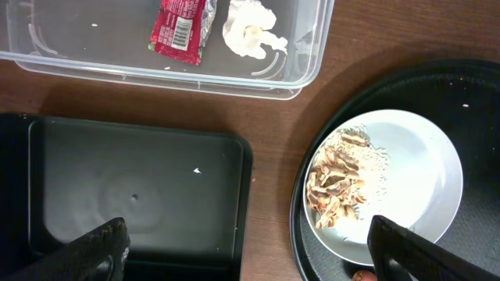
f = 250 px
the grey plate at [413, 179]/the red snack wrapper closer to jaws: the red snack wrapper
end effector advance needed to reach the flat black tray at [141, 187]: 17.5 centimeters
the flat black tray lateral side relative to the gripper: left
